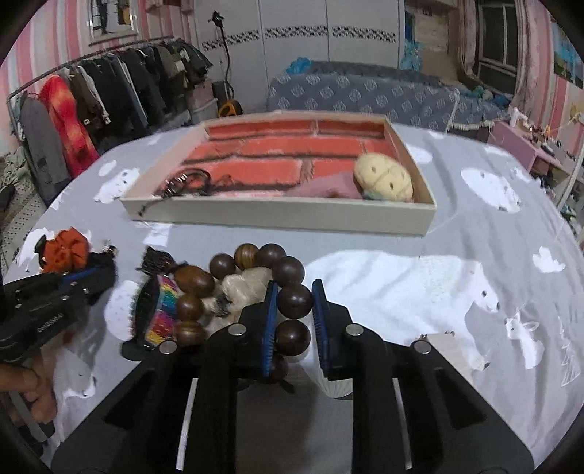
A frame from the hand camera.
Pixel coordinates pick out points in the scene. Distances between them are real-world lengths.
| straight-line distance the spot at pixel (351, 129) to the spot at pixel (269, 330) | 13.8 inches. |
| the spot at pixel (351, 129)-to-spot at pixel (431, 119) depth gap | 32.3 inches. |
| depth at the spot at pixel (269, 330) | 3.0 inches. |
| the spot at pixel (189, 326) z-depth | 4.3 inches. |
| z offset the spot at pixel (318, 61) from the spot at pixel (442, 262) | 91.9 inches. |
